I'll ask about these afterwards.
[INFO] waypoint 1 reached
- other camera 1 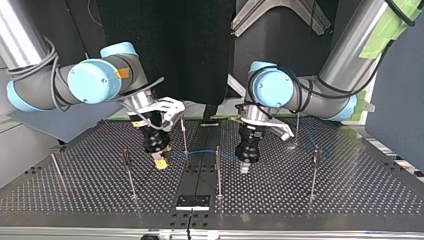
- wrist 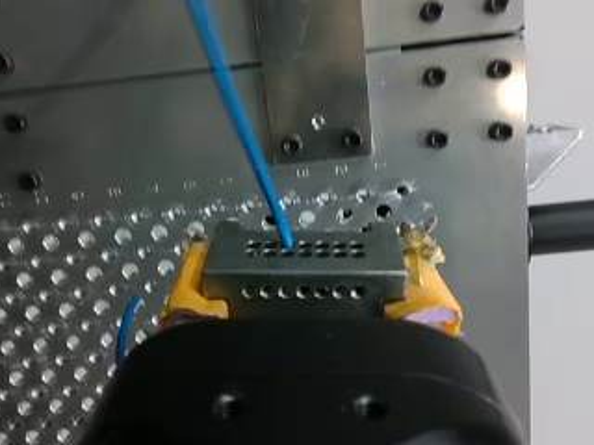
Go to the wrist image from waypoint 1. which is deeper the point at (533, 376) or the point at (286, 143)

the point at (533, 376)

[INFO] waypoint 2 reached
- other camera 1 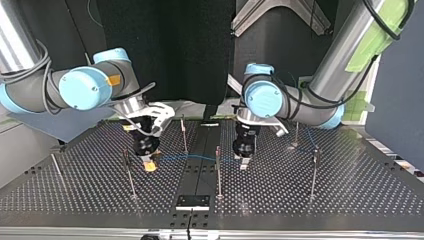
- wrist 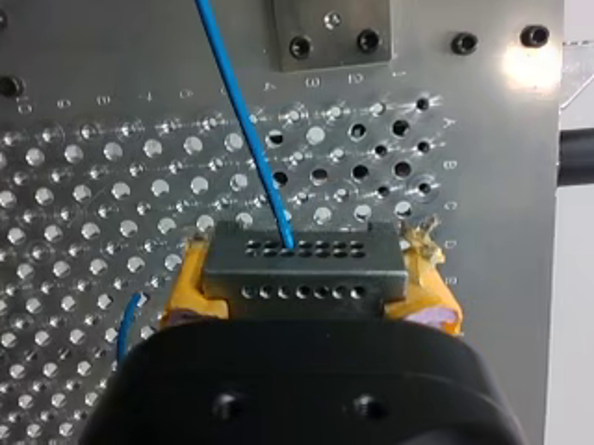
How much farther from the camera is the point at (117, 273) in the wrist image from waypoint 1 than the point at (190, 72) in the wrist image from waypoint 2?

4.2 centimeters

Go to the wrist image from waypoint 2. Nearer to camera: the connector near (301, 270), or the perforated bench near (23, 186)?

the connector

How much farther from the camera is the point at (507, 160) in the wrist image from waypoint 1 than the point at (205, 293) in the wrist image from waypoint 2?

17.8 centimeters

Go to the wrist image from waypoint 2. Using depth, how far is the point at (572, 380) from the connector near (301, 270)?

29.4 centimeters

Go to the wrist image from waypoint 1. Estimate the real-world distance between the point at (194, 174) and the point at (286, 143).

5.2 centimeters

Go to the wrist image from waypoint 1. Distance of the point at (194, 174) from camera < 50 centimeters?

yes

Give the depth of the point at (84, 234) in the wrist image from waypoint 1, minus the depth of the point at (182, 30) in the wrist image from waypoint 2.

4.3 centimeters

